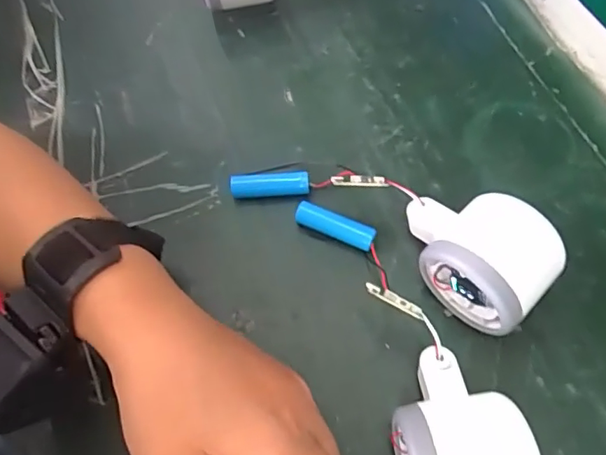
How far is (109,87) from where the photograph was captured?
38.8 cm

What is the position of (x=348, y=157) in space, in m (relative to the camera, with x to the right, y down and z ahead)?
(0.030, -0.048, 0.346)

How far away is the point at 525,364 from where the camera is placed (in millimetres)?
284

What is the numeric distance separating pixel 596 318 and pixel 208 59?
314mm

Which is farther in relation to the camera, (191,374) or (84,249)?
(84,249)

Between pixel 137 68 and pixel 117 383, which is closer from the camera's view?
pixel 117 383

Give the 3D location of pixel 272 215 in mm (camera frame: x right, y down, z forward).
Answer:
(-19, -8, 332)

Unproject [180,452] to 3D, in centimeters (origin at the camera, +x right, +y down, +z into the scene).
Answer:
(-4.6, 8.6, 20.8)

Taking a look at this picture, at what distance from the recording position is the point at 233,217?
1.099ft

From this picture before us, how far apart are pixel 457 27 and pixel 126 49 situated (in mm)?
254

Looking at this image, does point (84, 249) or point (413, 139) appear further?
point (413, 139)

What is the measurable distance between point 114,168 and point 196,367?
0.608 ft

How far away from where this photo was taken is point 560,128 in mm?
345

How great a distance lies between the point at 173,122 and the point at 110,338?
0.190 m

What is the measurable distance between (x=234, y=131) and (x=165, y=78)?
0.075 m

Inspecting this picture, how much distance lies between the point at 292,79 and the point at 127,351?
0.772ft

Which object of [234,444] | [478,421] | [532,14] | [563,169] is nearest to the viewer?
[234,444]

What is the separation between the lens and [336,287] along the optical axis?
311 mm

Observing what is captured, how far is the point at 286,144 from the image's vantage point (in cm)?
35.5

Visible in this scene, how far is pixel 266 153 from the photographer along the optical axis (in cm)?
35.3

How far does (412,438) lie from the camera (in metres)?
0.241

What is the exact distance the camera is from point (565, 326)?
0.288 meters

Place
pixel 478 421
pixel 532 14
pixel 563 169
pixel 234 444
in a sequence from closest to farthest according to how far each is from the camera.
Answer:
pixel 234 444 → pixel 478 421 → pixel 563 169 → pixel 532 14
